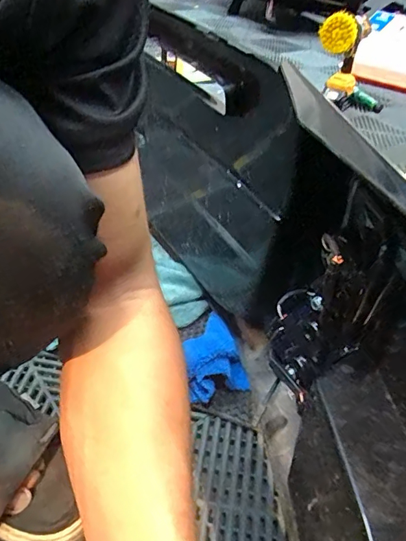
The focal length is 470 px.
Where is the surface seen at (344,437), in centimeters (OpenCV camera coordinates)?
(9.4, 11.1, 31.0)

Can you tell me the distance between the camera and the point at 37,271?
18.7 cm

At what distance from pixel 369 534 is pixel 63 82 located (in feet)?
0.976

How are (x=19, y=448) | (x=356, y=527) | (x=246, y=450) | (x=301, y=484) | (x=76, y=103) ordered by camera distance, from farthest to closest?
(x=246, y=450) > (x=19, y=448) > (x=301, y=484) > (x=356, y=527) > (x=76, y=103)

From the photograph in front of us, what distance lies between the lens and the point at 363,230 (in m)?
0.316

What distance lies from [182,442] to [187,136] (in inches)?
16.97

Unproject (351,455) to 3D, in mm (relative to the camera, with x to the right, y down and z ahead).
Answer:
(96, 120, 301)

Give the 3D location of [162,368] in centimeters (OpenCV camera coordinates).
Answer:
(-2.6, 6.2, 29.8)

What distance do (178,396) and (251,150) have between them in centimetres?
30.3

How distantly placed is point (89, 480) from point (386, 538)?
173 millimetres

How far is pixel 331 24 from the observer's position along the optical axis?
50.97 inches

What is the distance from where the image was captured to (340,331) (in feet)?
1.208

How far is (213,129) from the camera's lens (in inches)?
22.13

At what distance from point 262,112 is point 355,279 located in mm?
220

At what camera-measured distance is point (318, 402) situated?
0.351 m

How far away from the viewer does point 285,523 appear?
0.465 metres

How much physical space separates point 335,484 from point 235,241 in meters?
0.304

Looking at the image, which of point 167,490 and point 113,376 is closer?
point 167,490

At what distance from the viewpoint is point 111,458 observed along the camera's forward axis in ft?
0.867

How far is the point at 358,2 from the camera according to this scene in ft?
7.827

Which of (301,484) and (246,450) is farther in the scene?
(246,450)

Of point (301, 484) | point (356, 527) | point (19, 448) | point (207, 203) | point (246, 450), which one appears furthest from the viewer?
point (207, 203)

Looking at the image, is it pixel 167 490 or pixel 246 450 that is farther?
pixel 246 450
